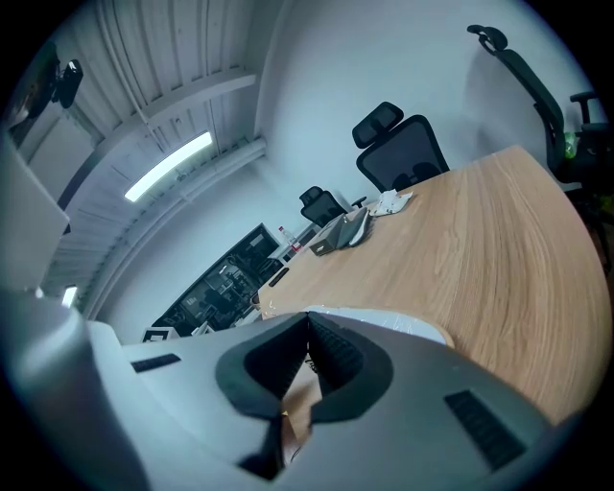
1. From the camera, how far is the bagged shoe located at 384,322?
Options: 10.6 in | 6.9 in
6.9 in
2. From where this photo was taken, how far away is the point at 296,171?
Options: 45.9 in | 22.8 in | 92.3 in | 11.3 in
92.3 in
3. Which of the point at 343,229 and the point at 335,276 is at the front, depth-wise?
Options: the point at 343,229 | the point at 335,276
the point at 335,276
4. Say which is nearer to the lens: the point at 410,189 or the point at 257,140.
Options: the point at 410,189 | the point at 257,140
the point at 410,189
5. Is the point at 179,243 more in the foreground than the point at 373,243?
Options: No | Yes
No
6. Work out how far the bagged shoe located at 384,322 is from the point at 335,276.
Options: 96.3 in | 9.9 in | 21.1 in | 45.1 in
9.9 in
